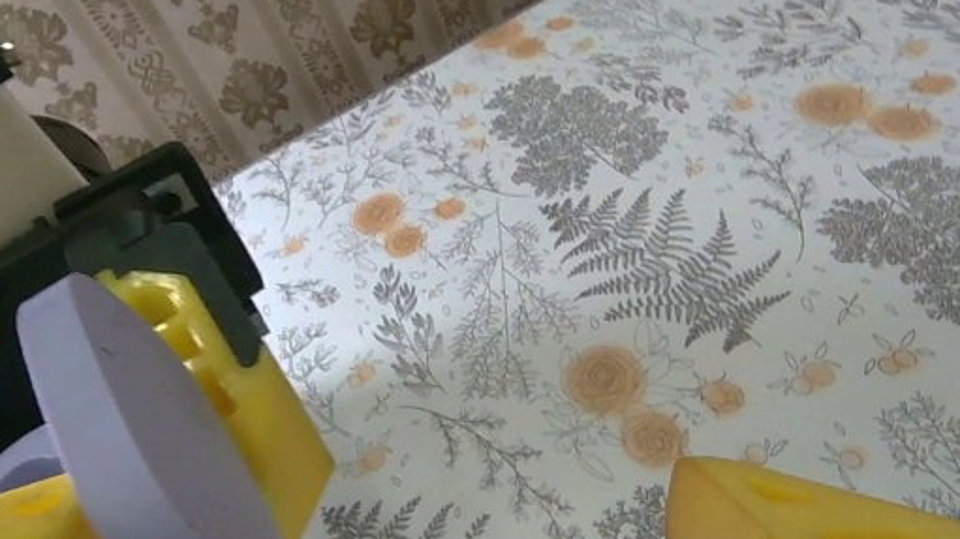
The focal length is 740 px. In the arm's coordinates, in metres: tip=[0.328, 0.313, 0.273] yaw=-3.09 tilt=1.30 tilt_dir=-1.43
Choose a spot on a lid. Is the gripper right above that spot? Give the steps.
Lid: pixel (147, 462)
Spot straight below the gripper: below the image
Error right in the image ≈ -0.020 m
Error up in the image ≈ -0.006 m (measured in the arm's xy plane; from this camera angle, the point appears above the landing spot)
Image right, in the arm's axes = (cos(yaw), sin(yaw)) = (cos(-3.09), sin(-3.09)) = (-0.999, -0.052)
Image up, in the arm's axes = (-sin(yaw), cos(yaw)) = (0.052, -0.999)
Move = error right × image right + error up × image up = -0.020 × (-0.999, -0.052) + (-0.006) × (0.052, -0.999) = (0.020, 0.007) m
Target = tip + move = (0.328, 0.313) + (0.020, 0.007) = (0.348, 0.320) m
Length of the move = √(0.020² + 0.007²) = 0.021 m
Lined up (within 0.02 m)? 0.021 ≥ 0.02, so no
